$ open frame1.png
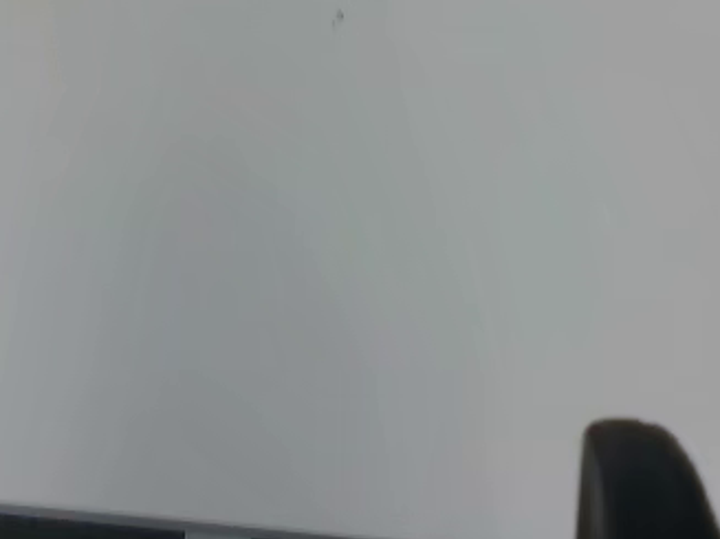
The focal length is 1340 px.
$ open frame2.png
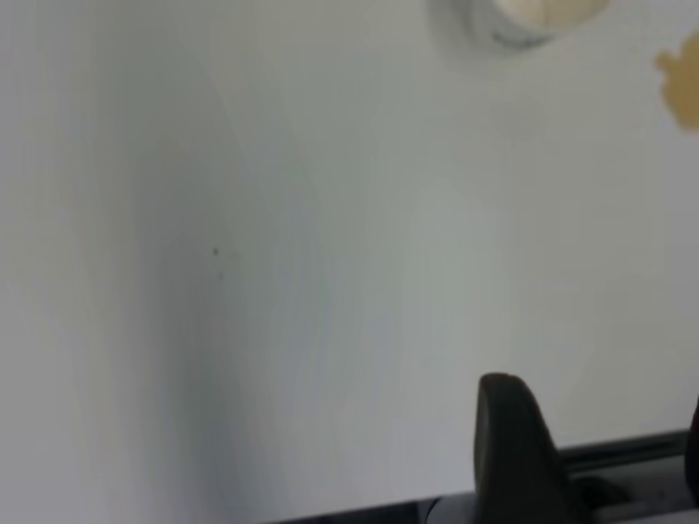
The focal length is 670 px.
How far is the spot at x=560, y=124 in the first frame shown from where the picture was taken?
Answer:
roughly 533mm
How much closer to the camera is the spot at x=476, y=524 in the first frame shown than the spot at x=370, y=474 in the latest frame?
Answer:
71mm
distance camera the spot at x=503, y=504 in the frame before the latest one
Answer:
roughly 474mm
